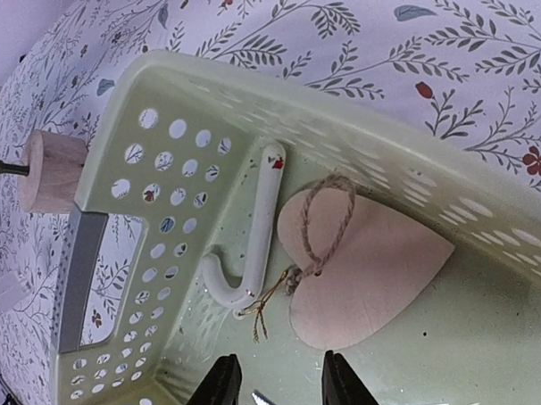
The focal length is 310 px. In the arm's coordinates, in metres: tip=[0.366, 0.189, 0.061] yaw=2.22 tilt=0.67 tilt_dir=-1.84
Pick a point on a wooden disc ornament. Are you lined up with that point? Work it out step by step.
Wooden disc ornament: pixel (386, 258)
Going straight down, the gripper lands at: (321, 329)
Error right in the image ~ 0.030 m
Error up in the image ~ 0.033 m
Image right, in the arm's axes = (cos(yaw), sin(yaw)) = (cos(2.22), sin(2.22)) = (-0.605, 0.797)
Image up, in the arm's axes = (-sin(yaw), cos(yaw)) = (-0.797, -0.605)
Move = error right * image right + error up * image up = 0.030 * (-0.605, 0.797) + 0.033 * (-0.797, -0.605) = (-0.044, 0.004) m
Target = tip + move = (0.366, 0.189) + (-0.044, 0.004) = (0.322, 0.193) m
Length of the move = sqrt((-0.044)**2 + 0.004**2) = 0.044 m
Lined up (within 0.02 m)? 0.044 >= 0.02, so no
